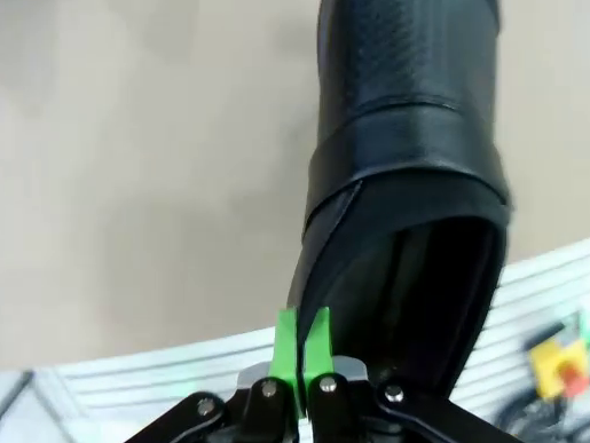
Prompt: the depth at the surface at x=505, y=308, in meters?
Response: Approximately 0.49 m

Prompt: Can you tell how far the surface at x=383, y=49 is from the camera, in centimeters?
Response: Approximately 13 cm

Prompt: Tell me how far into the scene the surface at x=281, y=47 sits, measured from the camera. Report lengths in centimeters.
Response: Approximately 26 cm

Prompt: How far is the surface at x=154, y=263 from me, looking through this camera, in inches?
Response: Approximately 13 in

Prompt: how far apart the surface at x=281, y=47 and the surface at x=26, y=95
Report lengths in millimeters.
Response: Approximately 201 mm

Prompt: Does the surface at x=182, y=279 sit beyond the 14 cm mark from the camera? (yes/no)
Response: Yes

